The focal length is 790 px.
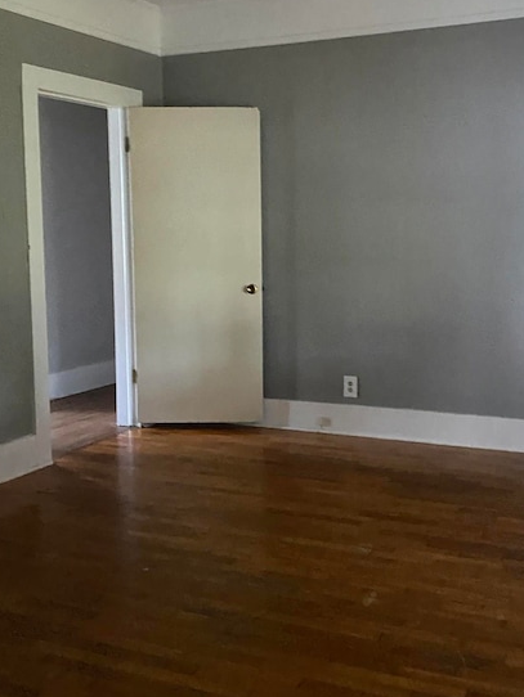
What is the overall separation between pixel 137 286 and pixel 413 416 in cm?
188

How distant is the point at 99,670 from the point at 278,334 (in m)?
2.81

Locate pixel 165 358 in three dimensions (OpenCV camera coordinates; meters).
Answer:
(-0.60, 0.06, 5.02)

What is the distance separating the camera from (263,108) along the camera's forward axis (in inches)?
189

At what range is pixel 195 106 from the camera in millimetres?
4990

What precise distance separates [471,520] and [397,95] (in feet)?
7.88

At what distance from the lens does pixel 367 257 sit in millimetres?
4584

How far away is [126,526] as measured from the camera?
11.3 ft

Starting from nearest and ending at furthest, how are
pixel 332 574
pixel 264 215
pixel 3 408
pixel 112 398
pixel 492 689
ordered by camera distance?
pixel 492 689, pixel 332 574, pixel 3 408, pixel 264 215, pixel 112 398

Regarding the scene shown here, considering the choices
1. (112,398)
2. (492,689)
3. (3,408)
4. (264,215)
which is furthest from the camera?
(112,398)

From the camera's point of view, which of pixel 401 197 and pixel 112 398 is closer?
pixel 401 197

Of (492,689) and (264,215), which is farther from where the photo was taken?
(264,215)

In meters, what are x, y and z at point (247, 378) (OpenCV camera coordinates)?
(-0.08, 0.18, 4.94)

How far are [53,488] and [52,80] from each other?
6.95ft

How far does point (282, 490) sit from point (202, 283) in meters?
1.62

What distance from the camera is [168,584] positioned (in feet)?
9.48

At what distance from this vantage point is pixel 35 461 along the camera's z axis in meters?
4.30

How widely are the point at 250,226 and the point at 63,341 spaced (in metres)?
2.12

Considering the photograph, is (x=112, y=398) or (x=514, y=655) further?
(x=112, y=398)

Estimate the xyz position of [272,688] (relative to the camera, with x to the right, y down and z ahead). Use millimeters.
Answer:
(32, 939, 2246)

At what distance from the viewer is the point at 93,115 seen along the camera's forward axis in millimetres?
6268

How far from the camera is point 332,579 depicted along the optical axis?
2.86 meters

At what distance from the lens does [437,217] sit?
4.36 meters
